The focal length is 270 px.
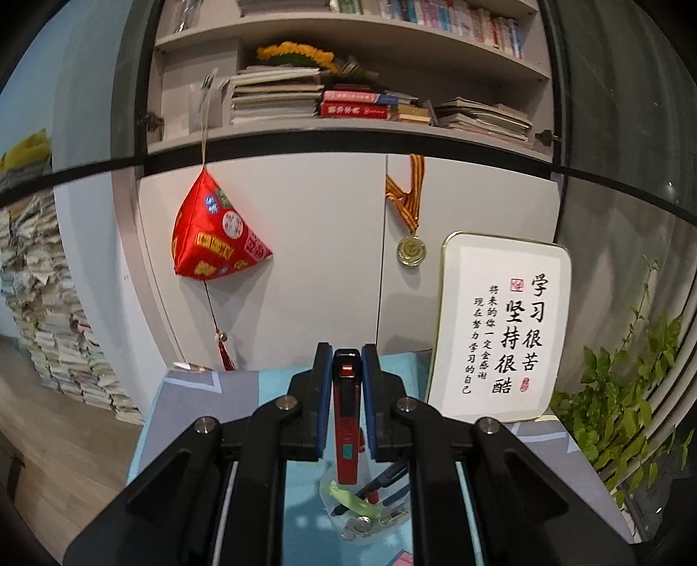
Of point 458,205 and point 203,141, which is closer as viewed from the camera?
point 203,141

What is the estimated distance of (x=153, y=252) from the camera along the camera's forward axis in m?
0.462

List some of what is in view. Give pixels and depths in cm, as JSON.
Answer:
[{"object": "red pen", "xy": [346, 418], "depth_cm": 11.4}]

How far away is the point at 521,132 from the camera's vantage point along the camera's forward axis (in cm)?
58.5

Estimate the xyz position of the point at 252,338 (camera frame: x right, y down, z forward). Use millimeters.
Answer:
(-231, 128, 598)

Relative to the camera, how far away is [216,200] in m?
0.388

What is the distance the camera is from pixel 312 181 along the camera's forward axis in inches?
18.36

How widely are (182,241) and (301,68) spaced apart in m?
0.417

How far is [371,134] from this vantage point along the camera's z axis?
46.3 cm

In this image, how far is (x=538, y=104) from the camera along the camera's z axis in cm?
49.9

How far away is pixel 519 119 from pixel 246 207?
2.525 ft

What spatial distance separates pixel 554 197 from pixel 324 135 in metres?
0.630

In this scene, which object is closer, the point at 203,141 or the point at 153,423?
the point at 153,423

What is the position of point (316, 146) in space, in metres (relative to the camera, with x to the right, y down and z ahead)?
(-0.063, -0.262, 0.456)

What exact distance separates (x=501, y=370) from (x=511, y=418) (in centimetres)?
8.0

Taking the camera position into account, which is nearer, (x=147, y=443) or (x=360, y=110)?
(x=147, y=443)

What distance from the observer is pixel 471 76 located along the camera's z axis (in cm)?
59.2

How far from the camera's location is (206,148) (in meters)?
0.416
